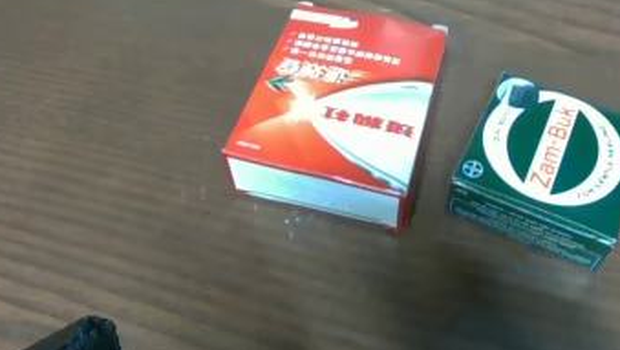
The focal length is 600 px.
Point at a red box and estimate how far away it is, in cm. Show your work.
Pixel: (322, 145)
Endpoints: (255, 89), (424, 130)
Apparent size = √((424 - 255)² + (130 - 89)²) = 174 px
Physical size ≈ 6.9 cm
Depth = focal length × physical size / apparent size = 600 × 6.9 / 174 = 23.8 cm
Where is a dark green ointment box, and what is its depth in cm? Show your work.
Pixel: (545, 164)
Endpoints: (521, 241), (578, 99)
Apparent size = √((578 - 521)² + (241 - 99)²) = 153 px
Physical size ≈ 6.3 cm
Depth = focal length × physical size / apparent size = 600 × 6.3 / 153 = 24.7 cm
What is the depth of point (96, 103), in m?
0.269
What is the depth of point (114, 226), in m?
0.232
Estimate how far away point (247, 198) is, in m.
0.242
